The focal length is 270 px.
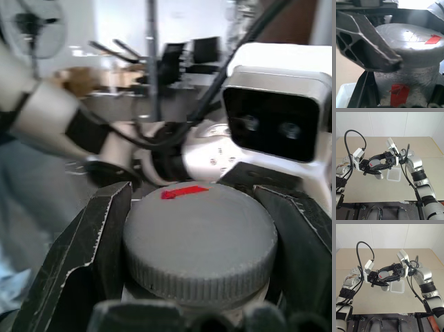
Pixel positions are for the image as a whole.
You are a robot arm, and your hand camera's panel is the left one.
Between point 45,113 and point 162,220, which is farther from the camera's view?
point 45,113

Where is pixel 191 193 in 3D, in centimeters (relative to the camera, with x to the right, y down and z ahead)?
(0.9, 1.0, 10.0)

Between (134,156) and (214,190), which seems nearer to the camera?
(214,190)

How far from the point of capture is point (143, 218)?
0.086 meters

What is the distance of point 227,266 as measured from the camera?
6.8 centimetres

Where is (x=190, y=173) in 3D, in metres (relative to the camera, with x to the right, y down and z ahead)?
(0.022, 0.006, 0.244)

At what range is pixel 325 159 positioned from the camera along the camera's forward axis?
13.4cm

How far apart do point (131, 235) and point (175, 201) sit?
0.85 inches

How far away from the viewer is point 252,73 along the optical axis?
11.5 cm

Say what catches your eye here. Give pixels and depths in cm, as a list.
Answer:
- lid (200, 238): 7.6 cm

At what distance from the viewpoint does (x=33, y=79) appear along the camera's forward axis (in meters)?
0.248

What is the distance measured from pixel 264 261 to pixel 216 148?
15.3cm

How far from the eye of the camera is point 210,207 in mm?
90

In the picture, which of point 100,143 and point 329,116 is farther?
point 100,143

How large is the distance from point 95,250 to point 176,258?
0.83 inches

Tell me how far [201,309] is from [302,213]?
0.036m

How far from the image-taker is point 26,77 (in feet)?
0.796

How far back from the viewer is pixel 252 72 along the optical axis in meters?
0.115
